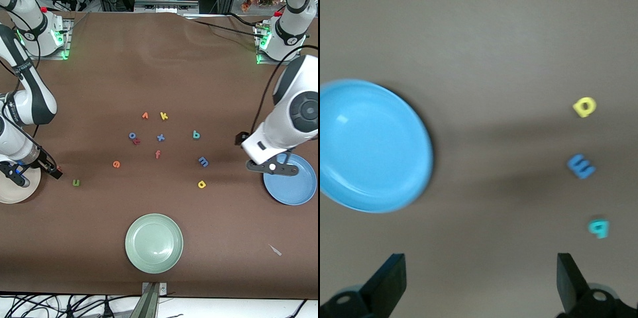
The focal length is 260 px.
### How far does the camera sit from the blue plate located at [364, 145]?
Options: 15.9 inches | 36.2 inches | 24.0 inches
15.9 inches

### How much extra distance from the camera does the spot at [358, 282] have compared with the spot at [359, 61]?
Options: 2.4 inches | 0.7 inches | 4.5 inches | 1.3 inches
4.5 inches

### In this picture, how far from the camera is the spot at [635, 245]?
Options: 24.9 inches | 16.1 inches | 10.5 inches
16.1 inches

